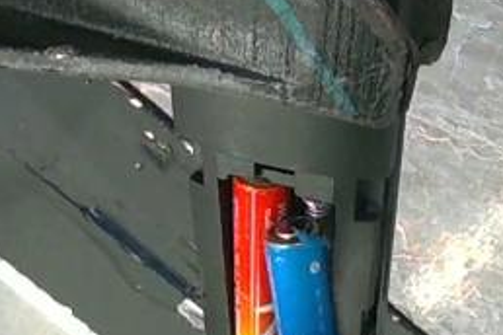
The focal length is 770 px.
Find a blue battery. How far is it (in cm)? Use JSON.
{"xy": [301, 256], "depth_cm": 13.2}
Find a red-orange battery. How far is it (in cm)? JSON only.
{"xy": [262, 203], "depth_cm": 13.2}
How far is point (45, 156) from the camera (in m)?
0.334
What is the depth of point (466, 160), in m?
0.287
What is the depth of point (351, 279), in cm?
13.6
